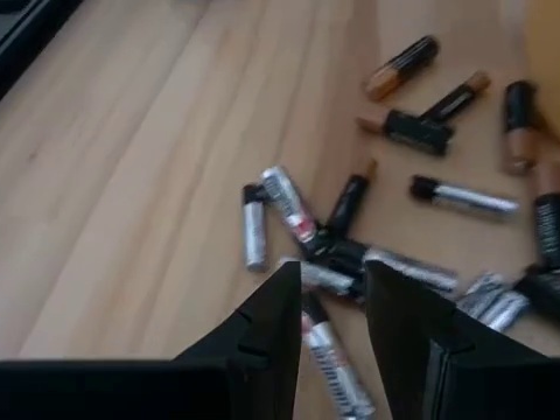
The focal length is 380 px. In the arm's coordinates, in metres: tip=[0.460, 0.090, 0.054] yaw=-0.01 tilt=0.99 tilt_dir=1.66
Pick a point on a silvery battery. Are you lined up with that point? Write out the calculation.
Silvery battery: pixel (324, 349)
Spot straight below the gripper: (337, 328)
Offset right in the image ≈ -0.005 m
Offset up in the image ≈ -0.008 m
Image right, in the arm's axes = (cos(yaw), sin(yaw)) = (cos(-0.01), sin(-0.01)) = (1.000, -0.010)
Image up, in the arm's axes = (-sin(yaw), cos(yaw)) = (0.010, 1.000)
Move = offset right × image right + offset up × image up = -0.005 × (1.000, -0.010) + (-0.008) × (0.010, 1.000) = (-0.005, -0.008) m
New position = tip + move = (0.460, 0.090) + (-0.005, -0.008) = (0.455, 0.082) m
Length of the move = √((-0.005)² + (-0.008)²) = 0.009 m
Lined up (within 0.02 m)? 0.009 < 0.02, so yes
